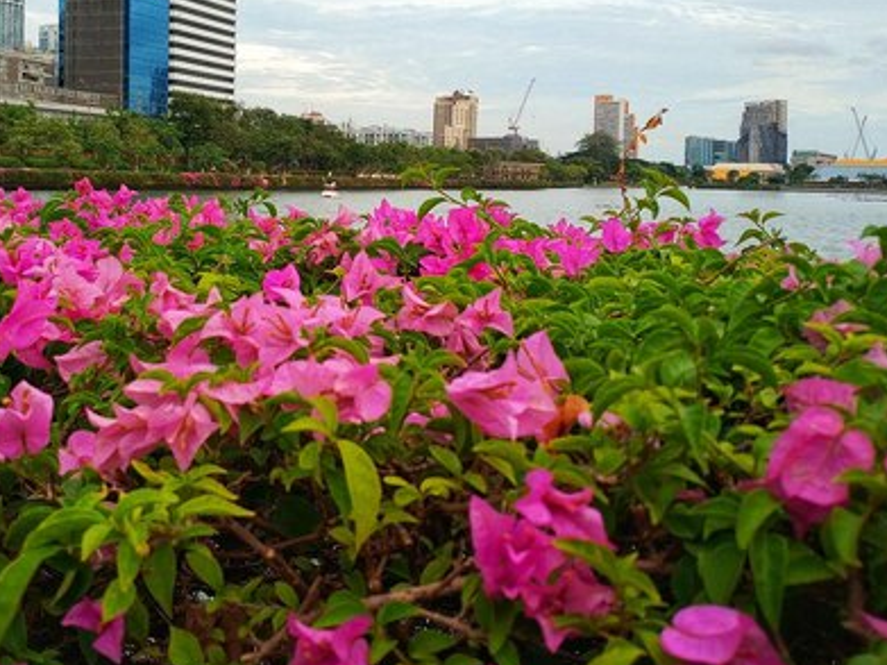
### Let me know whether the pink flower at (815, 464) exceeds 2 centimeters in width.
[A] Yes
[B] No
A

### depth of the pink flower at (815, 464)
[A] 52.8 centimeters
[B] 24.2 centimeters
A

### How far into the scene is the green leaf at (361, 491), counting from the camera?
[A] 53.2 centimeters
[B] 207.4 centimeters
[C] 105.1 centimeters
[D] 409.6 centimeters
A

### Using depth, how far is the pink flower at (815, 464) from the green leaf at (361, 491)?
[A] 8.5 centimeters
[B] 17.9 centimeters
B

